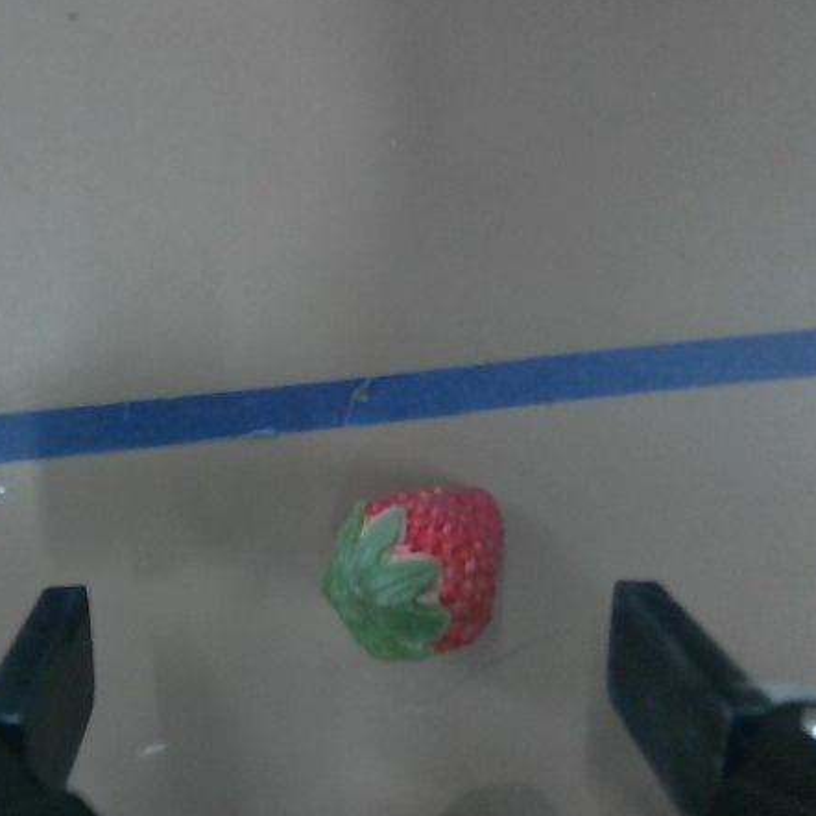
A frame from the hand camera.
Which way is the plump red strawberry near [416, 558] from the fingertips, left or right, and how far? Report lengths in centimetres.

Roughly 1.2 centimetres to the right for the plump red strawberry near [416, 558].

